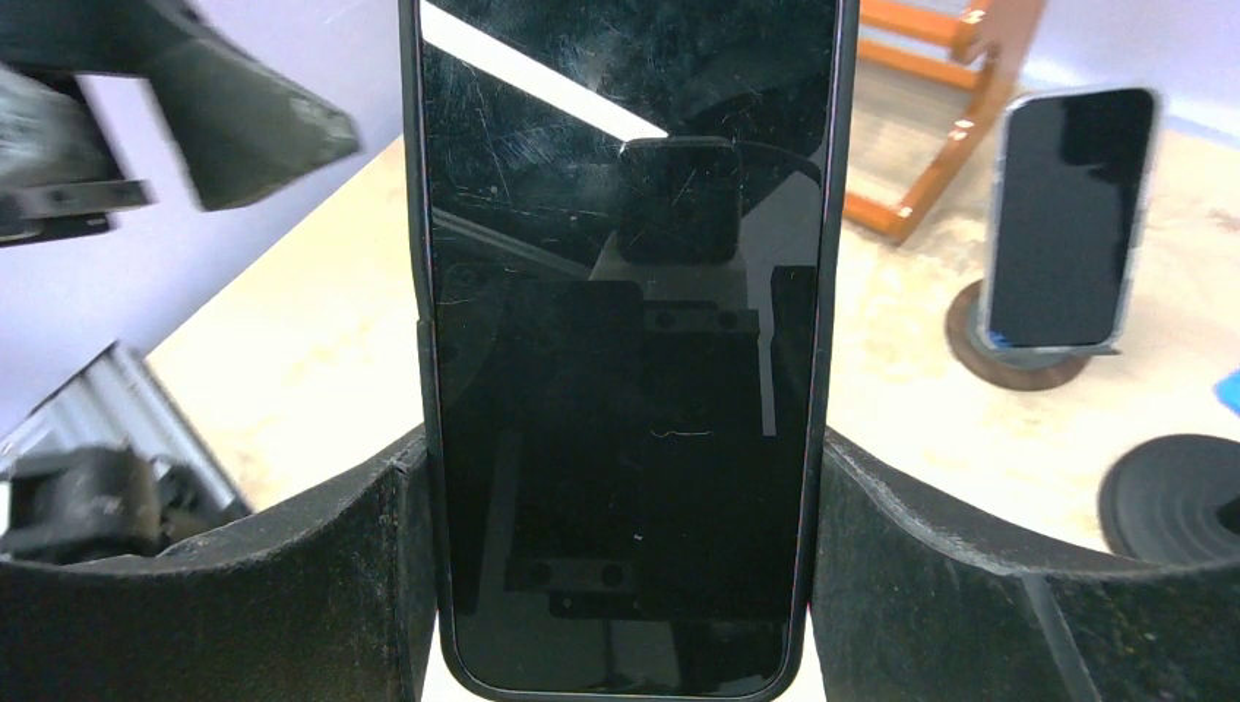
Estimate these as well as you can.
The propped phone sits thirty-five centimetres from the camera.
For the propped phone, the width is eight centimetres.
